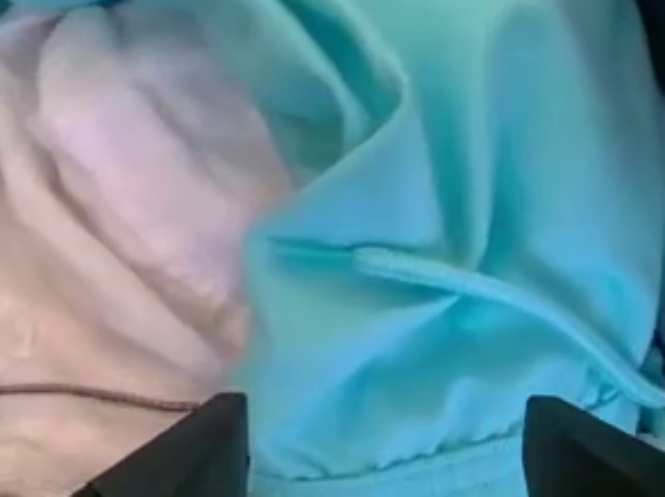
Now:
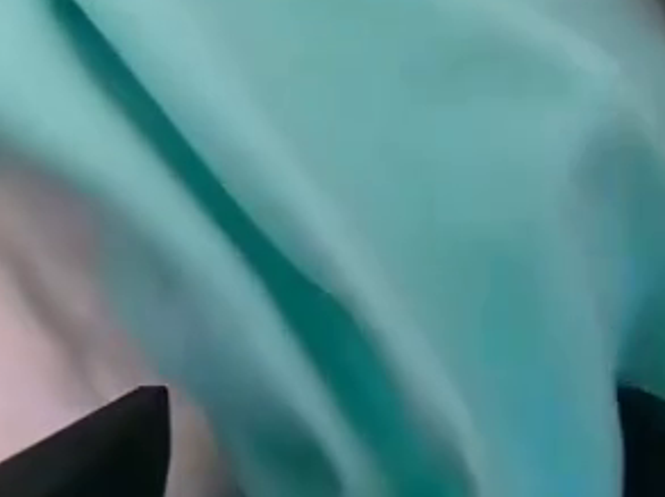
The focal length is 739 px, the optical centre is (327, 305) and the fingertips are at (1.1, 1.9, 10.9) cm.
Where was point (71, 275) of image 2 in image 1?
[186, 100]
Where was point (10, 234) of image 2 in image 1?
[147, 83]
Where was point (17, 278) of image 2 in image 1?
[154, 107]
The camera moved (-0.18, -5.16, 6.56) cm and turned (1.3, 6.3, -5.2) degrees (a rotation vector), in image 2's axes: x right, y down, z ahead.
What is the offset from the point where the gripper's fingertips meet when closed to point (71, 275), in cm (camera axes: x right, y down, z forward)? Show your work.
Match in image 1: (186, 100)
Lens distortion: small
With the camera's turn undone = (186, 100) rotated by (-1.3, -6.3, 5.2) degrees = (120, 97)
Disparity in y = 97 - 275 = -178 px
Pixels from centre = 97 - 305 = -208 px
Depth = (focal length * move down - pixels from centre * move ahead) / disparity = (739 * (-5.16) - (-208) * 6.56) / (-178) = (-3813.24 - (-1364.48)) / (-178) = -2448.76 / (-178) = 13.8 cm
Right of the camera = (x - centre x) * depth / focal length = (71 - 327) * 13.8 / 739 = -4.8 cm
Down from the camera = (y - centre y) * depth / focal length = (275 - 305) * 13.8 / 739 = -0.6 cm
Offset = (right, down, depth) - fingertips = (-4.8, -0.6, 13.8) - (1.1, 1.9, 10.9) = (-5.9, -2.5, 2.9) cm
Between the fingers? no
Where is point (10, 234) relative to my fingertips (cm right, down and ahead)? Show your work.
Match in image 1: (147, 83)
Lens distortion: small
With the camera's turn undone = (147, 83) rotated by (-1.3, -6.3, 5.2) degrees = (81, 75)
Disparity in y = 75 - 234 = -159 px
Pixels from centre = 75 - 305 = -230 px
Depth = (focal length * move down - pixels from centre * move ahead) / disparity = (739 * (-5.16) - (-230) * 6.56) / (-159) = (-3813.24 - (-1508.8)) / (-159) = -2304.44 / (-159) = 14.5 cm
Right of the camera = (x - centre x) * depth / focal length = (10 - 327) * 14.5 / 739 = -6.2 cm
Down from the camera = (y - centre y) * depth / focal length = (234 - 305) * 14.5 / 739 = -1.4 cm
Offset = (right, down, depth) - fingertips = (-6.2, -1.4, 14.5) - (1.1, 1.9, 10.9) = (-7.3, -3.3, 3.6) cm
Between the fingers? no
